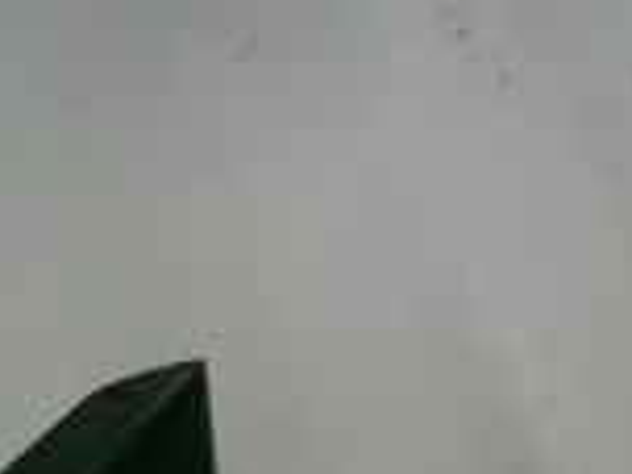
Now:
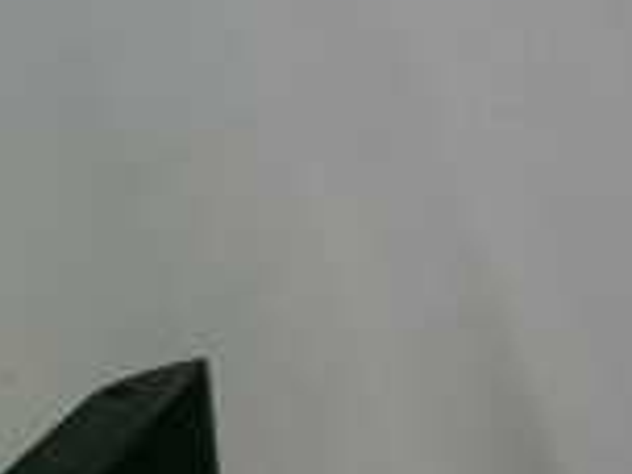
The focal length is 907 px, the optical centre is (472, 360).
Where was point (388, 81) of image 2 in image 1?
[459, 362]
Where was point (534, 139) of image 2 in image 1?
[611, 415]
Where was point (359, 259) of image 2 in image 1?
out of view
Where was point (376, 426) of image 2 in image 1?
out of view
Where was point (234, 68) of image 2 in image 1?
[306, 356]
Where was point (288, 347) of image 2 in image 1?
out of view
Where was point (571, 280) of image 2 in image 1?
out of view
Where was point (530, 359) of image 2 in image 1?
out of view
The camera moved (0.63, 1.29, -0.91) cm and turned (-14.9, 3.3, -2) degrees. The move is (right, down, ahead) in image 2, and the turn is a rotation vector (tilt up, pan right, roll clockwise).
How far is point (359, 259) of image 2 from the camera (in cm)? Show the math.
In image 1: out of view, so can't triangulate
Estimated depth ≈ 22.6 cm
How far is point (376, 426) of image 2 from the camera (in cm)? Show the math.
In image 1: out of view, so can't triangulate
Estimated depth ≈ 22.0 cm
